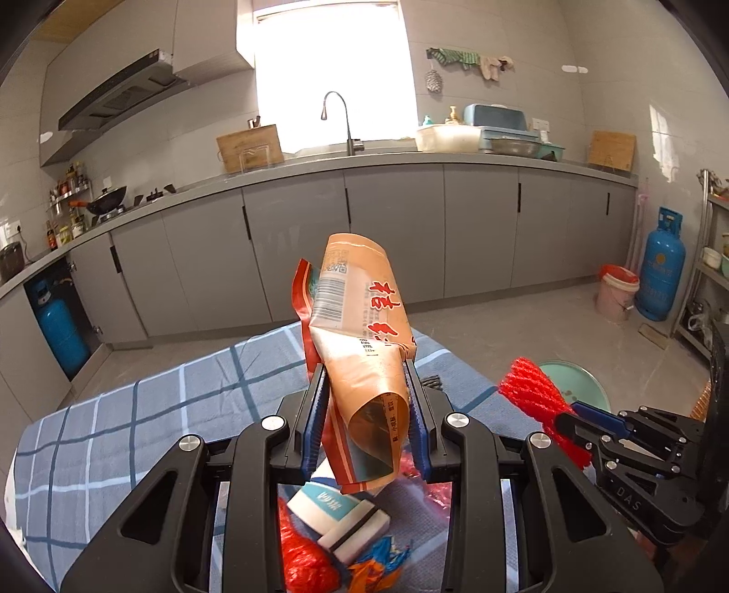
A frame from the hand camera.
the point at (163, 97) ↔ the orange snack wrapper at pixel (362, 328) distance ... 2073 mm
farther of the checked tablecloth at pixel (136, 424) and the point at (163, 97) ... The point at (163, 97)
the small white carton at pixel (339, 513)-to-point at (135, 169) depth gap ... 1132 mm
